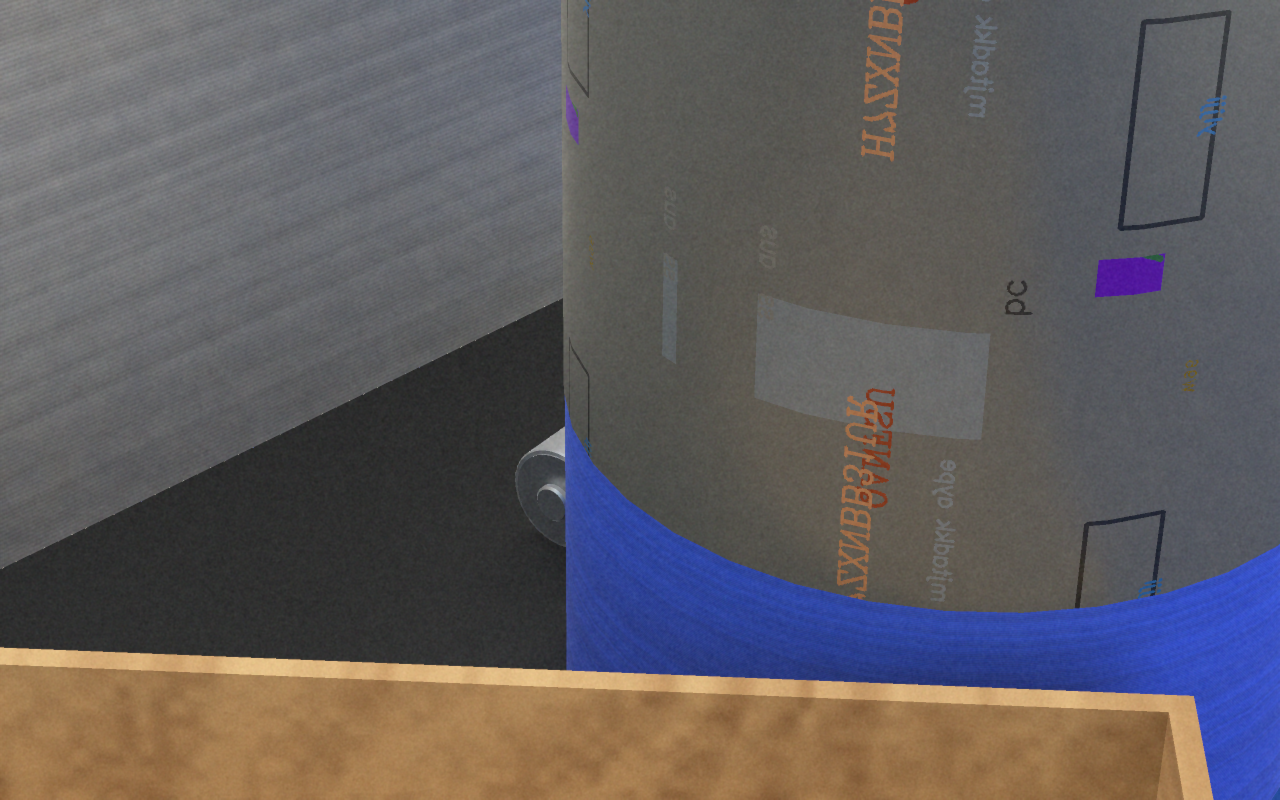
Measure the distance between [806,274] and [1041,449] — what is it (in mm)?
29

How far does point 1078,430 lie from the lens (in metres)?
0.262

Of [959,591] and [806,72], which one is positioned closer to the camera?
[806,72]

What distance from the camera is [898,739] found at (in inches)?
10.61

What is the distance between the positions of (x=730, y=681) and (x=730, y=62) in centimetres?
6.1

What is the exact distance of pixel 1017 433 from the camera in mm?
261

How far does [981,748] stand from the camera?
27.0 centimetres

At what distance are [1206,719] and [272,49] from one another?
0.144 meters

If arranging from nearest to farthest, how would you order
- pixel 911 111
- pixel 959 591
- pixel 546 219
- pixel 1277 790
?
pixel 911 111 → pixel 959 591 → pixel 1277 790 → pixel 546 219

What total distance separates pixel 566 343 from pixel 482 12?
0.280ft

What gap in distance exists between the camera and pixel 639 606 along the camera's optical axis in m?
0.294

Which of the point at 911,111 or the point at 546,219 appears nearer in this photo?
the point at 911,111

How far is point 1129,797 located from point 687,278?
6.8 cm

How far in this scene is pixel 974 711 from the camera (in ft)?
0.877

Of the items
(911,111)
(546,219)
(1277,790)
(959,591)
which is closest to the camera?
(911,111)

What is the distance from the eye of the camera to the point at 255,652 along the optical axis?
13.07 inches

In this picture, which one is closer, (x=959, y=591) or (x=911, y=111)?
(x=911, y=111)

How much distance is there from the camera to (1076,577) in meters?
0.271

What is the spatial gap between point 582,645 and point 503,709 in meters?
0.043

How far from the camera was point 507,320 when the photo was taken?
15.72 inches

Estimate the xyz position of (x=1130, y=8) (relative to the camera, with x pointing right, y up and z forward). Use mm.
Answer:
(43, 34, 239)

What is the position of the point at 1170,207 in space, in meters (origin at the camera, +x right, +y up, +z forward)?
(0.049, 0.018, 0.251)

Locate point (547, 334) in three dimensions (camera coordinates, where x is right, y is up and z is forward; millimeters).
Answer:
(-13, 9, 397)
